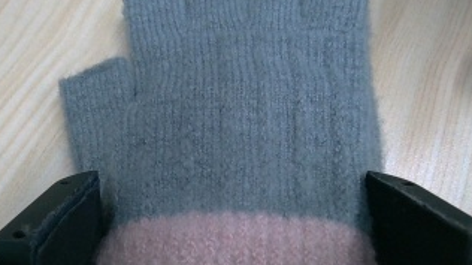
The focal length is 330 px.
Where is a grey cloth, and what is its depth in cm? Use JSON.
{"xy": [221, 123], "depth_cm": 9.9}
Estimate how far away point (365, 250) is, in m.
0.087
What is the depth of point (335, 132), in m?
0.097
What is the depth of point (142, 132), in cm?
10.1
